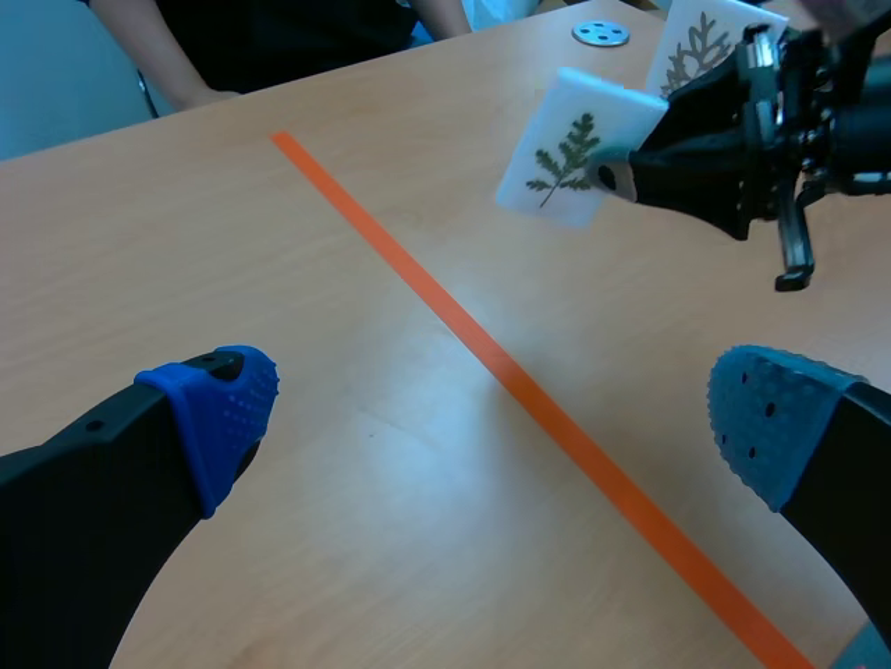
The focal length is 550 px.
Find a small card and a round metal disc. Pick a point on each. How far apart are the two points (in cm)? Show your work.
Small card: at (589, 114), depth ≈ 26.6 cm
Round metal disc: at (599, 34), depth ≈ 72.9 cm
Gap in the image plane ≈ 33.3 cm
Depth gap = 72.9 - 26.6 = 46.3 cm
Distance = sqrt(gap in the image plane^2 + depth gap^2) = sqrt(33.3^2 + 46.3^2) = 57.0 cm
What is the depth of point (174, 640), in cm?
26.9
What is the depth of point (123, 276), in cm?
42.1
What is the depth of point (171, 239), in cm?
44.9
